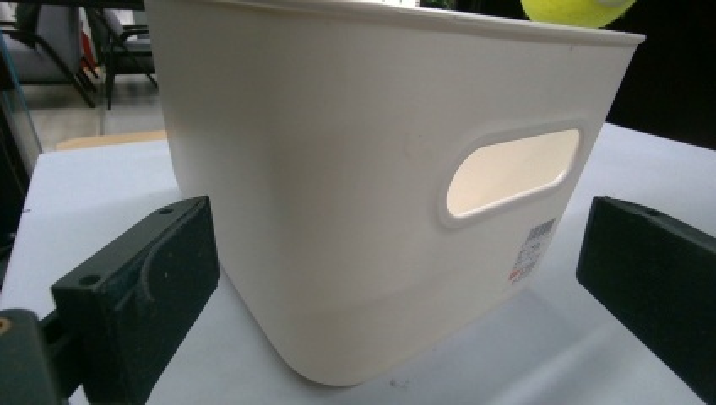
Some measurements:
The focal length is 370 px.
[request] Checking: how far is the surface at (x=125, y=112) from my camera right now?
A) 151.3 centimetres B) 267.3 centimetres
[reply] B
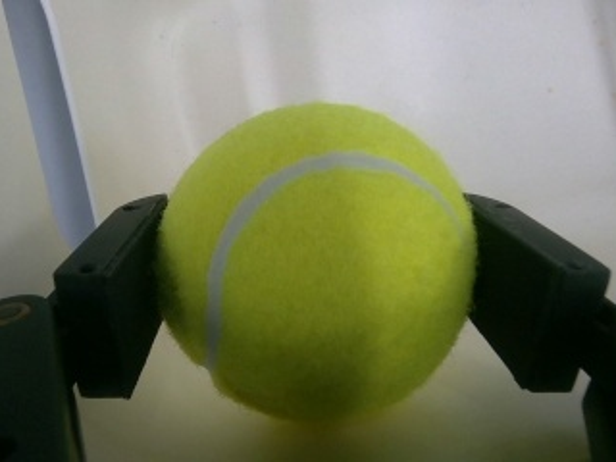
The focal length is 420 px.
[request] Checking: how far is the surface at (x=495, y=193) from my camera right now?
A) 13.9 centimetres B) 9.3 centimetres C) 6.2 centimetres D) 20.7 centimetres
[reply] D
